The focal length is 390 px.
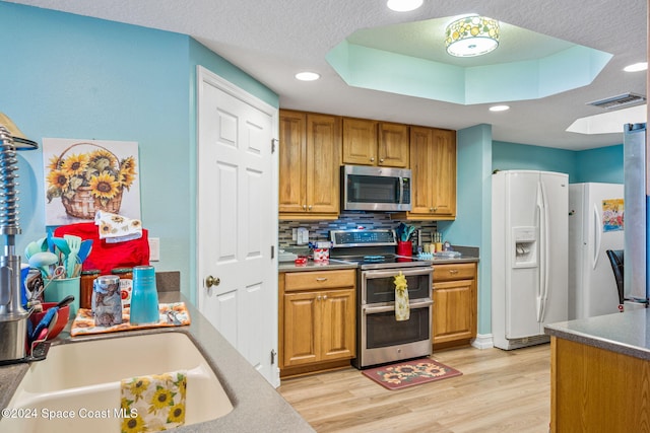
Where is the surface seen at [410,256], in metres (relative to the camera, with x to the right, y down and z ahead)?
(0.87, 0.40, 3.93)

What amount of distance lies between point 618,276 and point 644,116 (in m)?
1.73

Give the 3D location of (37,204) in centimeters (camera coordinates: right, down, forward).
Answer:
(-130, -5, 175)

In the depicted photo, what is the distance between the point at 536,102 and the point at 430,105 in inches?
32.7

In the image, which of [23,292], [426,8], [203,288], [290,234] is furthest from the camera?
[290,234]

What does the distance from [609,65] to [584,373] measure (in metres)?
1.96

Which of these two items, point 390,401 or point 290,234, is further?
point 290,234

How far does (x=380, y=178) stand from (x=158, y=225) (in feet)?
7.23

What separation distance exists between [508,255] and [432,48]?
82.4 inches

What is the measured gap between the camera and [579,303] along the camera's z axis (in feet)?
13.3

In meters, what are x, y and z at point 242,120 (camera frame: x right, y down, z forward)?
(-0.53, -0.62, 2.50)

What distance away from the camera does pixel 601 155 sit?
16.1 ft

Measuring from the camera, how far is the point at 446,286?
368 centimetres

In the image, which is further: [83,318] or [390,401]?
[390,401]

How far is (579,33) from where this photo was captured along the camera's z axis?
6.52ft

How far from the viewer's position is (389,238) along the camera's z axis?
3934 mm

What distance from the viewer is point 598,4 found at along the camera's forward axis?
1.72 metres

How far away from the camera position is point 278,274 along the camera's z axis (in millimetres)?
2977

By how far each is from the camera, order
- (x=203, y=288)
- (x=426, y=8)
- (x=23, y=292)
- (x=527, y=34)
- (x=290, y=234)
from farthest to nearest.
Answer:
1. (x=290, y=234)
2. (x=527, y=34)
3. (x=203, y=288)
4. (x=426, y=8)
5. (x=23, y=292)

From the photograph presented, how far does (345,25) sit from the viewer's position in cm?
193

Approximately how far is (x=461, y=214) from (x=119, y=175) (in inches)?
129

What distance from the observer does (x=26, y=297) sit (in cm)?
122

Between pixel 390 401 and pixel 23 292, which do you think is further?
pixel 390 401
